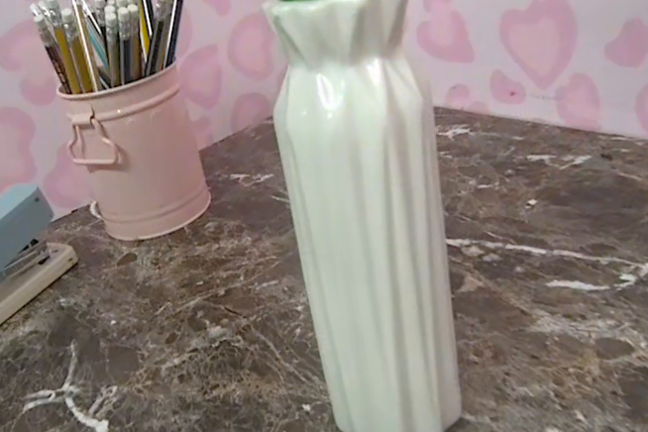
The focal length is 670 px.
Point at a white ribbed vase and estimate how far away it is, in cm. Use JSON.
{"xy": [354, 117], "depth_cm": 23.0}
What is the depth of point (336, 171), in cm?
23.6
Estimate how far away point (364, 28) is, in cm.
22.2
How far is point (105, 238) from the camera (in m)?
0.538
